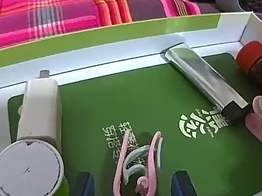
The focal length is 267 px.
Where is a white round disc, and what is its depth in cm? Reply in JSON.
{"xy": [29, 171], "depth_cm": 11.2}
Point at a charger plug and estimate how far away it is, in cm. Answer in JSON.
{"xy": [42, 113], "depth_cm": 13.1}
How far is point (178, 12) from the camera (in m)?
0.254
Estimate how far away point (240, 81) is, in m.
0.200
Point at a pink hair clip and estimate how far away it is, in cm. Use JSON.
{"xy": [137, 178], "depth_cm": 14.0}
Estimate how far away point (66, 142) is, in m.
0.158
